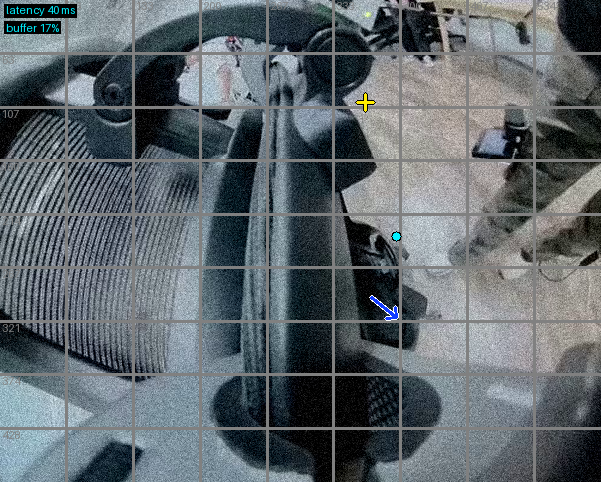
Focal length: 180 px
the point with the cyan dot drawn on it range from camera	98.1 cm
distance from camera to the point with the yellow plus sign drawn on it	155.5 cm
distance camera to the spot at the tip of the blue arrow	38.3 cm
